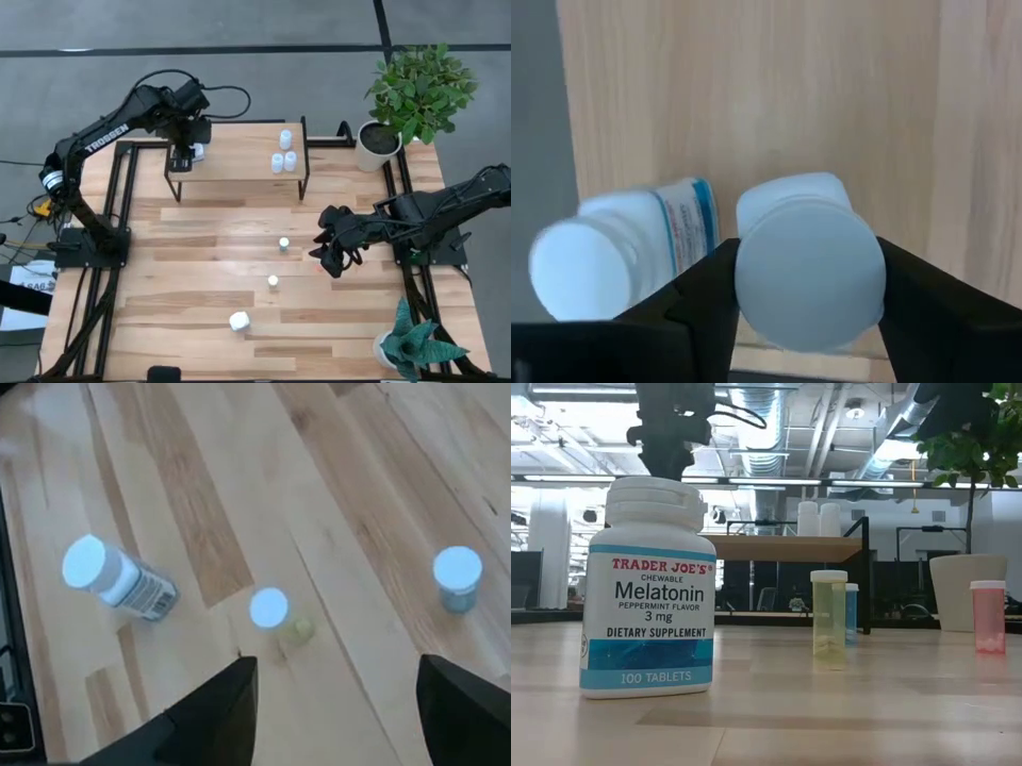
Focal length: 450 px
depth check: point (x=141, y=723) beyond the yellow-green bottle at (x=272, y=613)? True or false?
true

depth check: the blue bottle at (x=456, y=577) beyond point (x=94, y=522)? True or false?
false

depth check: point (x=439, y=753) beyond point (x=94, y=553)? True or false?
false

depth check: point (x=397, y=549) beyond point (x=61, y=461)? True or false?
false

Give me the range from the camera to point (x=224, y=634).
approx. 367 mm

